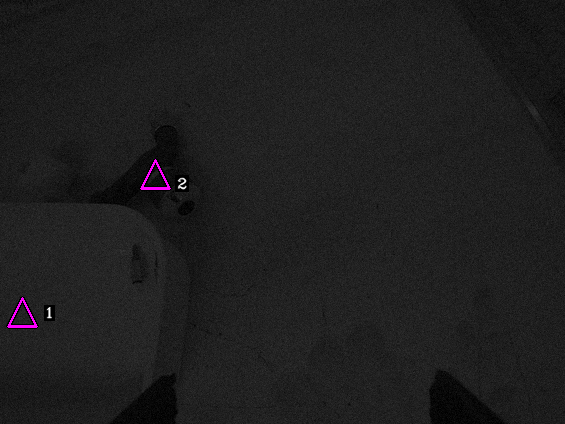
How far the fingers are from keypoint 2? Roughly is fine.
21 centimetres.

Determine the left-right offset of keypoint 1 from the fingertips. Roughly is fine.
25 centimetres to the left.

